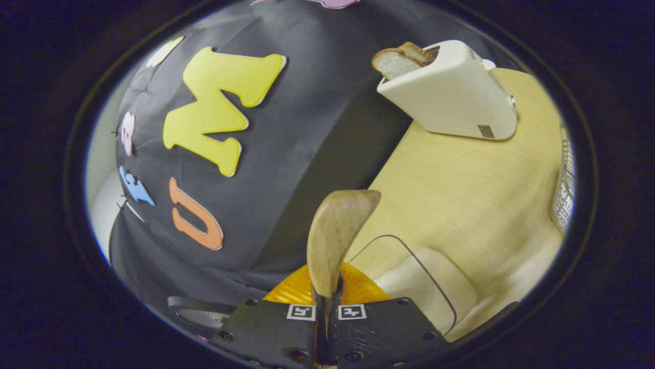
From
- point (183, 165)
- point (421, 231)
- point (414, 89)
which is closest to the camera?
point (414, 89)

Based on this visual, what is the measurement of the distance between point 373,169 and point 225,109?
0.435 meters

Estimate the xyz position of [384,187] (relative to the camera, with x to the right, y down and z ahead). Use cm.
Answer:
(15.2, -3.7, 41.3)

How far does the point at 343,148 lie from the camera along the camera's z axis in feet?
1.331

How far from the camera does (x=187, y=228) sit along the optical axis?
53.1 cm

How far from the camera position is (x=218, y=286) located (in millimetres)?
609

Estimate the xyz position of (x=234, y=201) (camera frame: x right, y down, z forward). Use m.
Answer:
(-0.275, 0.004, 0.462)

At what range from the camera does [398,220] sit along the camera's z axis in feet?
1.051

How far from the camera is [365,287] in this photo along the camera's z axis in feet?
0.300

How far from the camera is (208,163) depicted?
0.376m

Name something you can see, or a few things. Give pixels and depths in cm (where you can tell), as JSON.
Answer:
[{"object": "wooden spoon", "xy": [335, 236], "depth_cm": 8.4}, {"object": "clear container", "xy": [419, 286]}, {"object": "table", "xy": [460, 179], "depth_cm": 21.3}, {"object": "white toaster", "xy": [453, 98]}]

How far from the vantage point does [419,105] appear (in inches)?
8.79

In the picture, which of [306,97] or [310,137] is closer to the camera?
[306,97]

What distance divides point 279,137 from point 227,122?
14.1 centimetres

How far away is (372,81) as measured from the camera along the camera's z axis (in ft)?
0.956

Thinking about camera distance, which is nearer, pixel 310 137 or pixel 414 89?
pixel 414 89

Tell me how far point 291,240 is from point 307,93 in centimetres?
53.4

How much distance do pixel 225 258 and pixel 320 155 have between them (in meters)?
0.676
